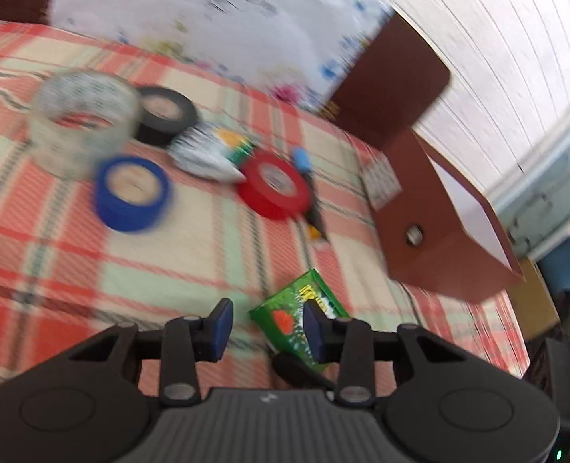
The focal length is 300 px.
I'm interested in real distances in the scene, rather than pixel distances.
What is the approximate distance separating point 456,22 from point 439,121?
0.781ft

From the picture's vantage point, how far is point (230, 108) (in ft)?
1.094

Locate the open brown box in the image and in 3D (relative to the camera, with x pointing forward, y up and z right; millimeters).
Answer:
(446, 223), at (274, 8, 166)

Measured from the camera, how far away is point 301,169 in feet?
1.065

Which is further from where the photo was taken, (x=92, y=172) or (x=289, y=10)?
(x=289, y=10)

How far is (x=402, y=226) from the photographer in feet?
1.075

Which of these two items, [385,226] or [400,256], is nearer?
[400,256]

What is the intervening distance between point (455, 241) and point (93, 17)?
541 mm

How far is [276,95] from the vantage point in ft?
1.487

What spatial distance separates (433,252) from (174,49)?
43.2 centimetres

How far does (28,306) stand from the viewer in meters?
0.109

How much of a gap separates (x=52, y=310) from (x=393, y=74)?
0.559 m

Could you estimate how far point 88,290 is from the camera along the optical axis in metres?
0.136

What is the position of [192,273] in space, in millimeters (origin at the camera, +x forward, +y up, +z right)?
(184, -27, -59)

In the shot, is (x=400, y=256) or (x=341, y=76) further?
(x=341, y=76)

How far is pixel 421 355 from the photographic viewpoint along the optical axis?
0.073 m

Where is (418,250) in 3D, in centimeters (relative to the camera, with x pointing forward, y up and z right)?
(29.8, -2.0, 14.4)

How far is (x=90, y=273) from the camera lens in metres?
0.143
